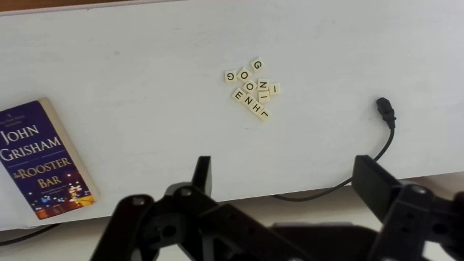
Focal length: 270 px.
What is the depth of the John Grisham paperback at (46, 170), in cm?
43.7
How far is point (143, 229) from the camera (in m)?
0.094
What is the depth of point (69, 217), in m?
0.495
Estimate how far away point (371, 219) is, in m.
0.518
